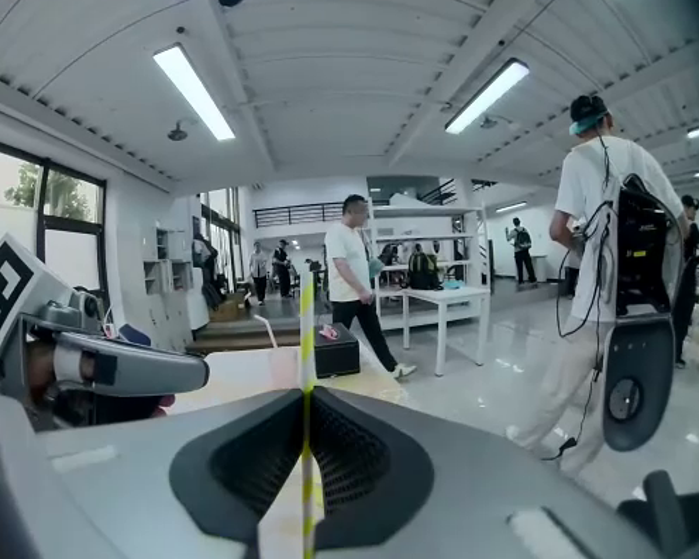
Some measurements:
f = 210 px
Question: How long would a straight line from the spot at pixel (217, 158) to the spot at pixel (436, 171) be?
a) 1.55 metres
b) 3.68 metres
c) 2.39 metres
d) 1.01 metres
Answer: b

Question: Along the viewing direction, how far away is the spot at pixel (185, 286)?
a) 1.46 metres
b) 2.75 metres
Answer: b

Question: depth of the spot at pixel (416, 121)
a) 3.31 metres
b) 2.33 metres
Answer: b

Question: Which is closer to the camera if you compare the spot at pixel (217, 158) and the spot at pixel (436, 171)?
a) the spot at pixel (217, 158)
b) the spot at pixel (436, 171)
Answer: a

Question: From where this photo was taken, how far away is the spot at pixel (407, 145)?
a) 2.77 metres
b) 3.90 metres
Answer: a

Question: what is distance between the spot at pixel (407, 145) and the spot at pixel (396, 335)
a) 2.67 metres
b) 1.52 metres
Answer: a

Question: what is distance between the spot at pixel (416, 121) and the spot at pixel (361, 140)
a) 0.21 metres
b) 1.77 metres
c) 0.87 metres
d) 0.43 metres
Answer: c

Question: Check whether the distance from the camera to the spot at pixel (361, 140) exceeds 1 metre.
a) Yes
b) No
Answer: a

